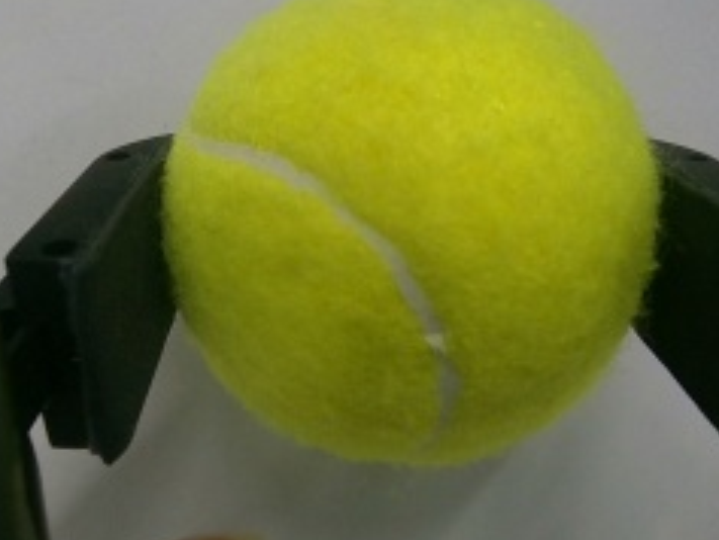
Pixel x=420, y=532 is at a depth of 11.8 centimeters.
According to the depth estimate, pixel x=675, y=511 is 12.9 centimeters from the camera.
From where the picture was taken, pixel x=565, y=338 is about 8.1 centimeters away.
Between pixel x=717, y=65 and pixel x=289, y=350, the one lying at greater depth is pixel x=717, y=65.
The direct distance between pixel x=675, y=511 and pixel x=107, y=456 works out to 10.5 centimeters.
